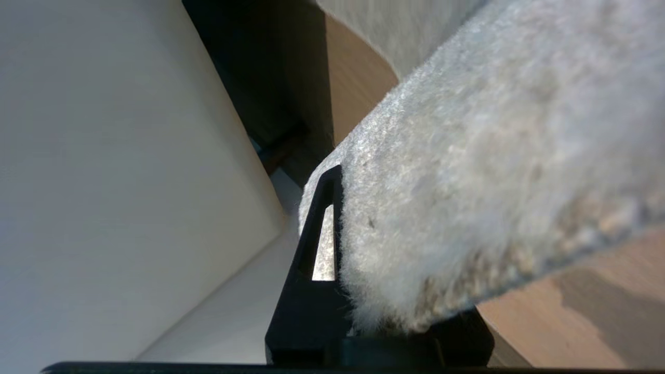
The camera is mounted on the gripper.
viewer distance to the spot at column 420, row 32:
0.250 m
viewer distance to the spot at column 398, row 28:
0.265 m
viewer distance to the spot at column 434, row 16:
0.232 m
